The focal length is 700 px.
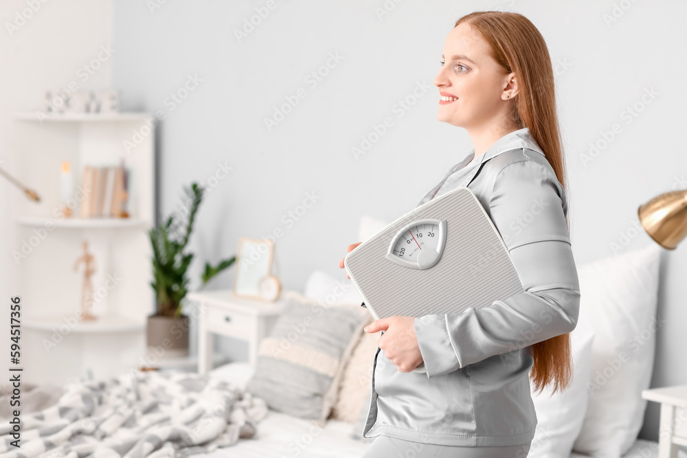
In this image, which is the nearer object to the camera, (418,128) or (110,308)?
(418,128)

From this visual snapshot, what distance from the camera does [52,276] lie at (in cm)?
407

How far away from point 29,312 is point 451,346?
142 inches

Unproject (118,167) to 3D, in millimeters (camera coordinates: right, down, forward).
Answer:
(-1247, -343, 3891)

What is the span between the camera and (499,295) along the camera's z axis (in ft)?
3.22

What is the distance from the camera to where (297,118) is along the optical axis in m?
3.17

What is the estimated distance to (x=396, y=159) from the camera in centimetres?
274

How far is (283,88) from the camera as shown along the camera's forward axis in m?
3.21

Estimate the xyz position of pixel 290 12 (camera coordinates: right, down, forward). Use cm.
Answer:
(-24, -98, 317)

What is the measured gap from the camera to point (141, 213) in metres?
3.96

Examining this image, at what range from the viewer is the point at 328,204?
304 centimetres

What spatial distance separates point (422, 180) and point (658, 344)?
1.01 metres

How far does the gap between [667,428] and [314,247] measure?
1.76m

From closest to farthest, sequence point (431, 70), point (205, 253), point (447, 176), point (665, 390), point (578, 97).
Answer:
point (447, 176) < point (665, 390) < point (578, 97) < point (431, 70) < point (205, 253)

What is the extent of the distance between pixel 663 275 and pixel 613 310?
0.19 meters

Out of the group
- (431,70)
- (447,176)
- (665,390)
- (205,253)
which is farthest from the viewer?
(205,253)

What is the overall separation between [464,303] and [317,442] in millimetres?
1239

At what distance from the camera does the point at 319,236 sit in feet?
10.1

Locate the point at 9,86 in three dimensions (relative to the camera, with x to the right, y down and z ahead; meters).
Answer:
(-1.84, -0.79, 3.86)

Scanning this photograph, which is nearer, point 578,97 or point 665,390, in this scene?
point 665,390

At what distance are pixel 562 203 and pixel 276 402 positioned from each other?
5.17 ft

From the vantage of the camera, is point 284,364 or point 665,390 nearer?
point 665,390

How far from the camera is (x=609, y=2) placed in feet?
6.77
